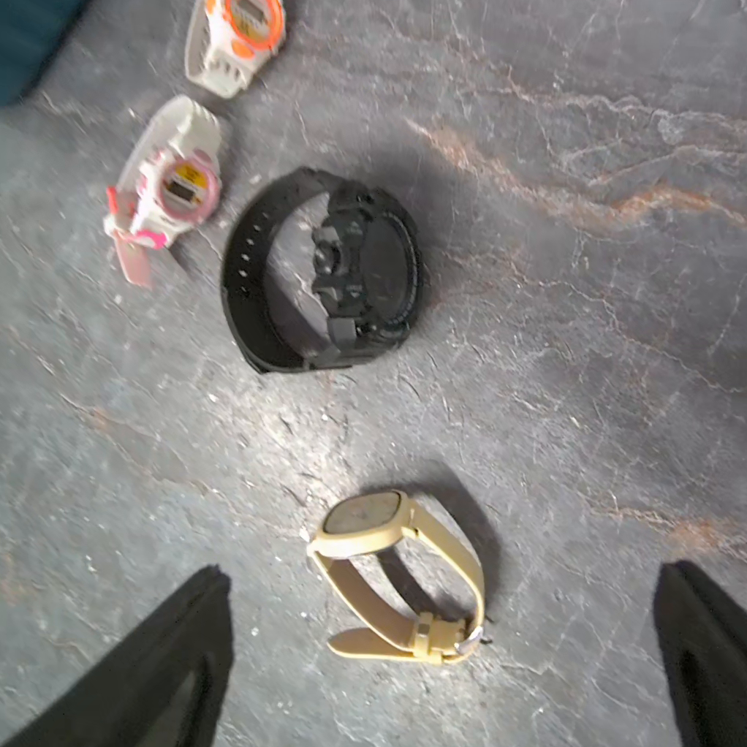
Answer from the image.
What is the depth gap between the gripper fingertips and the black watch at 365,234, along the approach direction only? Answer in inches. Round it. Along the gripper's pointing direction, the black watch at 365,234 lies ahead of the fingertips by 4 in.
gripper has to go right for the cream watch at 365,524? no
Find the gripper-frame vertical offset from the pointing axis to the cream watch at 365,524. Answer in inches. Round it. The up/down offset of the cream watch at 365,524 from the tool axis, in gripper coordinates, is 2 in down.
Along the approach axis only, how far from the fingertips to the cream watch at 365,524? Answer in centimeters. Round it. Only counting the approach direction, the cream watch at 365,524 is forward of the fingertip plane by 6 cm.
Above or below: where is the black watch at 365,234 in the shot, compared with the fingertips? The black watch at 365,234 appears above the fingertips in the shot.
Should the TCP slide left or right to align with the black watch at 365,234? Aligning the TCP with the black watch at 365,234 requires a shift to the left.
